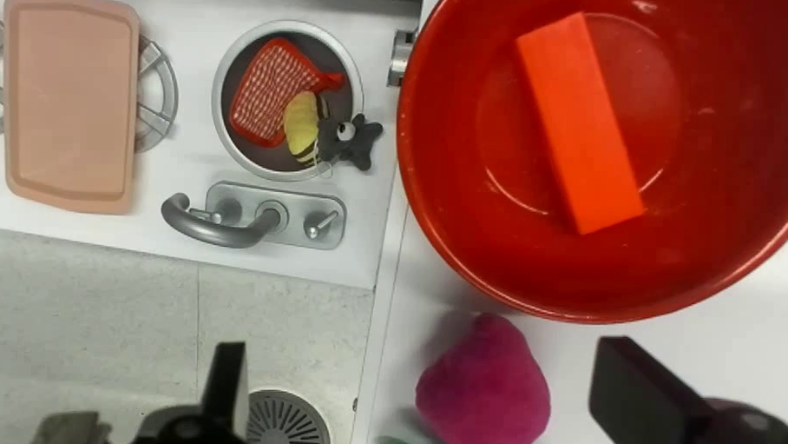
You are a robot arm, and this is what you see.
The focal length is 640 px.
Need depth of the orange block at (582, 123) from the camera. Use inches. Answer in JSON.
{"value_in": 11}

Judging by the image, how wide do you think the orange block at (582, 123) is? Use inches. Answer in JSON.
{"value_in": 1}

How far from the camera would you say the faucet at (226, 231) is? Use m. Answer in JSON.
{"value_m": 0.57}

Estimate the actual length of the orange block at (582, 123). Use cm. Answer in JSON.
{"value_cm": 9}

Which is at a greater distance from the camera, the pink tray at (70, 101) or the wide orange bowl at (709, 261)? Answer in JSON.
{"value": "pink tray"}

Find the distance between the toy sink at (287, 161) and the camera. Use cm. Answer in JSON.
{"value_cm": 70}

